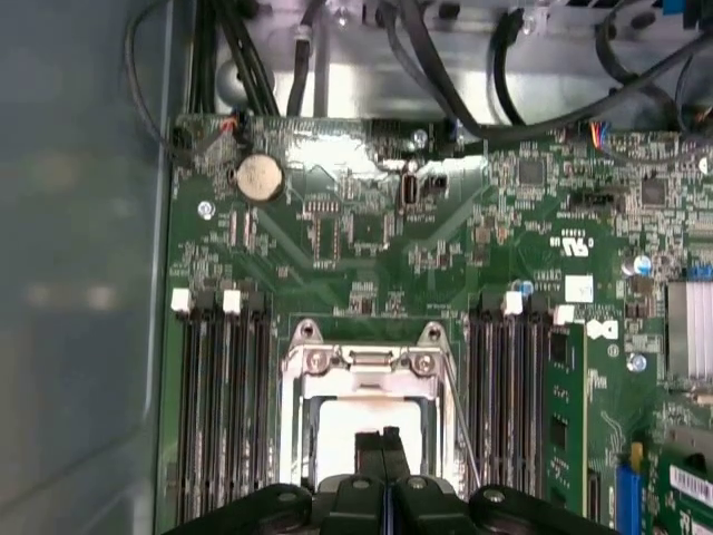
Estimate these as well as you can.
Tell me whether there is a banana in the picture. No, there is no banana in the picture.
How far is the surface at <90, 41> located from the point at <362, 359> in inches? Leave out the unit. 5.8
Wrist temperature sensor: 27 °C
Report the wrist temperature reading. The wrist temperature sensor reads 27 °C.
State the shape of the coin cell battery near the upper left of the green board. Round, like a disc
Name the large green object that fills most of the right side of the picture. It is a computer motherboard.
